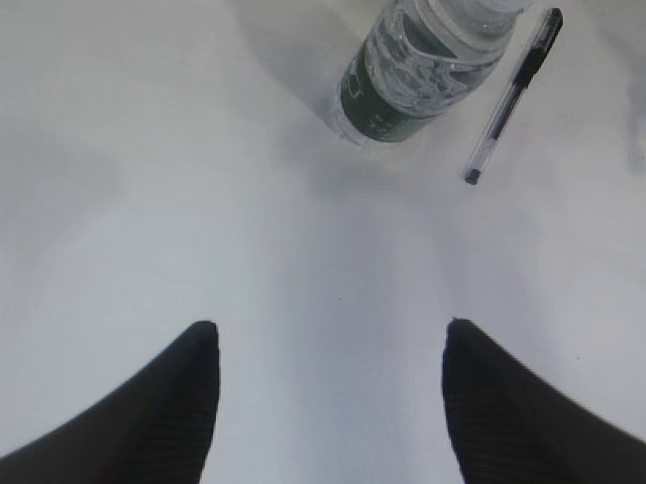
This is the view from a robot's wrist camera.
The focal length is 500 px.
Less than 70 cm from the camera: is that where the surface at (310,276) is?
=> Yes
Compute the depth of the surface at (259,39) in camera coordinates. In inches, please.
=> About 13.1 in
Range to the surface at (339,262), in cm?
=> About 32.8 cm
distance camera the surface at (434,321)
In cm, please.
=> About 33.7 cm
